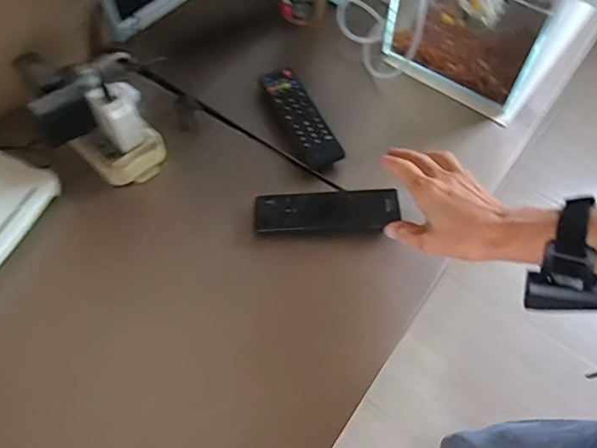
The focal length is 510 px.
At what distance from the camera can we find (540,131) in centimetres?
153.7

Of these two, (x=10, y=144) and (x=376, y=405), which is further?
(x=376, y=405)

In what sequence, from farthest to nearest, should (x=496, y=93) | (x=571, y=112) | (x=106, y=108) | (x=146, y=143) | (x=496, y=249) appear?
(x=571, y=112) > (x=496, y=93) > (x=146, y=143) > (x=106, y=108) > (x=496, y=249)

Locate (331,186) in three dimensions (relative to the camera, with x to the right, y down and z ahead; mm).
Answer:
(37, -42, 559)

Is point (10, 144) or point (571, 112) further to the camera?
point (571, 112)

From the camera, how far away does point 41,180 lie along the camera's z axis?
20.84 inches

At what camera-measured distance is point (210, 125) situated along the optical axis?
1.952 feet

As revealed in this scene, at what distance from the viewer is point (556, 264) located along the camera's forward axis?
1.213 ft

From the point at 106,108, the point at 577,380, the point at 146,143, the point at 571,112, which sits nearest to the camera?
the point at 106,108

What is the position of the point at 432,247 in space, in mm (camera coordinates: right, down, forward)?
(117, 20, 435)

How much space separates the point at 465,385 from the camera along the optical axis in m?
1.183

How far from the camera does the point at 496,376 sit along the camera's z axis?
1.178 meters

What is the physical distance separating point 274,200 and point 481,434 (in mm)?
440

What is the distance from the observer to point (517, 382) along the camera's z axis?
3.826 feet

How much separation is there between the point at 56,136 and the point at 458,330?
3.248 ft

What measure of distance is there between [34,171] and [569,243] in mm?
498

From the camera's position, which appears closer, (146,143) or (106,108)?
(106,108)

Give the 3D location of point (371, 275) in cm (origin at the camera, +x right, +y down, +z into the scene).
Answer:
(7.5, 5.3, 51.3)

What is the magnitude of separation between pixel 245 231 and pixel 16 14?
32.5cm

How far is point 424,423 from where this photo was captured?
1153mm

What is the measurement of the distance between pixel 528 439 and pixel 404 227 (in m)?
0.319

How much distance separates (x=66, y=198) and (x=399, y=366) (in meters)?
0.890

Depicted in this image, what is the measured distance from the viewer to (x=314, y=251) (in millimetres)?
519
